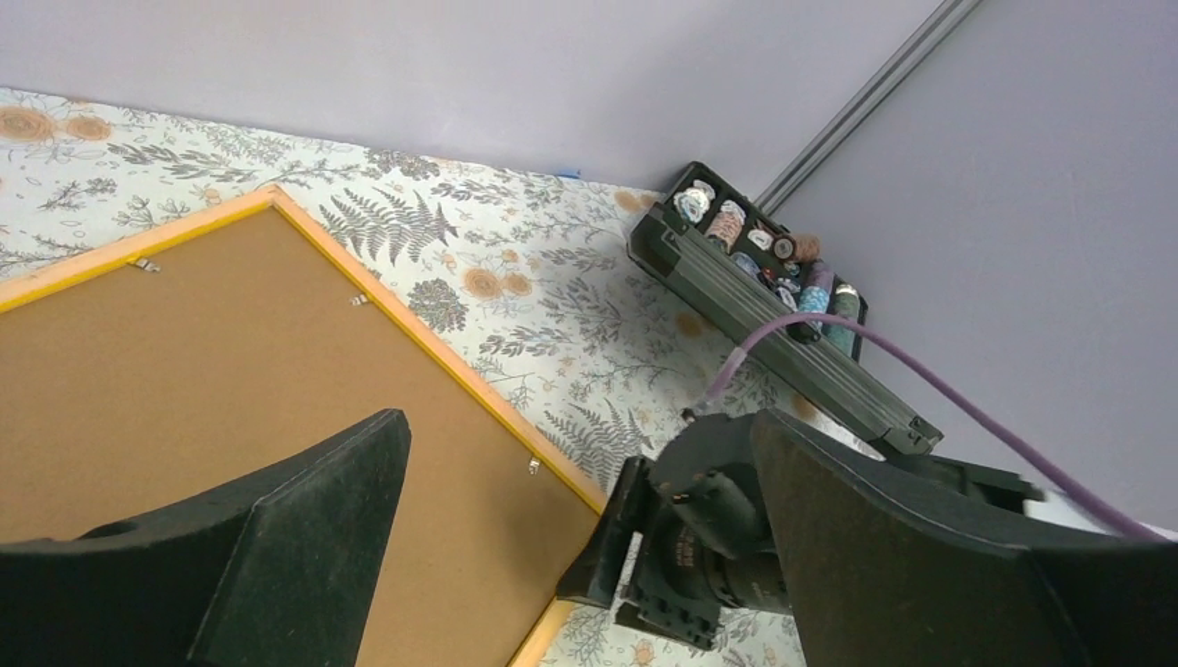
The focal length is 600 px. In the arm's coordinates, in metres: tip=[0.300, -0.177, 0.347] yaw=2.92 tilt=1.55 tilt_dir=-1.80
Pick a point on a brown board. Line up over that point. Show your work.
Brown board: pixel (189, 368)
Going straight down, the gripper lands at: (343, 657)
Gap right in the image ≈ -0.153 m
Gap up in the image ≈ 0.174 m
Image right, in the arm's axes = (cos(yaw), sin(yaw)) = (cos(2.92), sin(2.92)) = (-0.976, 0.220)
Image up, in the arm's axes = (-sin(yaw), cos(yaw)) = (-0.220, -0.976)
Move = gap right * image right + gap up * image up = -0.153 * (-0.976, 0.220) + 0.174 * (-0.220, -0.976) = (0.111, -0.203) m
New position = tip + move = (0.300, -0.177) + (0.111, -0.203) = (0.411, -0.380) m
Distance to move = sqrt(0.111^2 + (-0.203)^2) = 0.231 m
Already lined up (within 0.02 m)? 0.231 >= 0.02, so no
